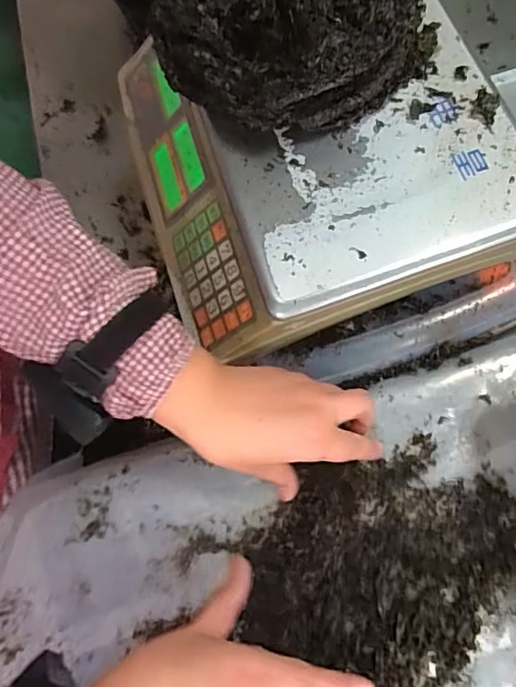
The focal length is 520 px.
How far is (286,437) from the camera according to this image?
14.63 inches

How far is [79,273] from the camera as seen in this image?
33.3 centimetres

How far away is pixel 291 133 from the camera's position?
394mm

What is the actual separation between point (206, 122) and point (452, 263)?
0.231 m

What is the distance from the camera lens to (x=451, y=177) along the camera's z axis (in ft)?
1.215

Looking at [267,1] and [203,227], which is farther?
[203,227]

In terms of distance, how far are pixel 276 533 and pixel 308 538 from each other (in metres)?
0.029

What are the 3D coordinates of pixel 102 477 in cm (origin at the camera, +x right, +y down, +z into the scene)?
(-12.4, 10.4, 47.4)

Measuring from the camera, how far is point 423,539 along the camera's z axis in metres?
0.420

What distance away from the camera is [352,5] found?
35.6 cm

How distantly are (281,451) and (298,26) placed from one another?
302mm

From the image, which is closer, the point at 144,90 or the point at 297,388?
the point at 297,388

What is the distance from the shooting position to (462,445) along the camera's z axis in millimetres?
432

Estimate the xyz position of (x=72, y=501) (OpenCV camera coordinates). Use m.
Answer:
(-0.146, 0.121, 0.472)

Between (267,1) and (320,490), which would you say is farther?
(320,490)

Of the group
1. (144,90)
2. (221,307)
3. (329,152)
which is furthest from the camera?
(144,90)

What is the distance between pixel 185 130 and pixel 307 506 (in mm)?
335

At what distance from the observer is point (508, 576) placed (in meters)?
0.412

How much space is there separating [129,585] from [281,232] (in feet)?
0.979

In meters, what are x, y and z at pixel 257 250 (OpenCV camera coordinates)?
(0.002, -0.072, 0.379)

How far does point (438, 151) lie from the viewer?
1.224 feet

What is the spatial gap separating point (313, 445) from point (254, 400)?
0.052m

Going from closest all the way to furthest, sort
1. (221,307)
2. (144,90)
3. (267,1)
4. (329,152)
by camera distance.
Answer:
(267,1) < (329,152) < (221,307) < (144,90)
